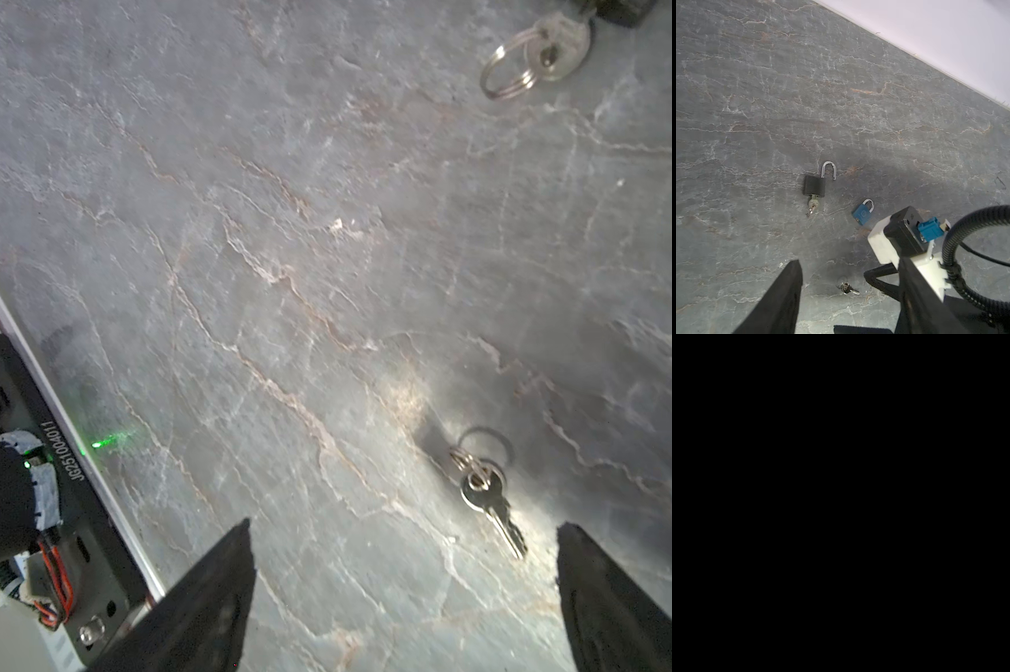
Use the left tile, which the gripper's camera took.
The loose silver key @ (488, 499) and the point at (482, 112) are 11 centimeters apart.
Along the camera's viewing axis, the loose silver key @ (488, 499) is 12 centimeters out.
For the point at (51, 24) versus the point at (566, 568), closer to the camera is the point at (566, 568).
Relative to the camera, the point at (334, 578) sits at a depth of 16 centimeters.
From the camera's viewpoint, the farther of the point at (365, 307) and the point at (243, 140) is the point at (243, 140).
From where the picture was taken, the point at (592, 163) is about 10 centimeters away.
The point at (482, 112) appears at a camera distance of 11 centimeters.
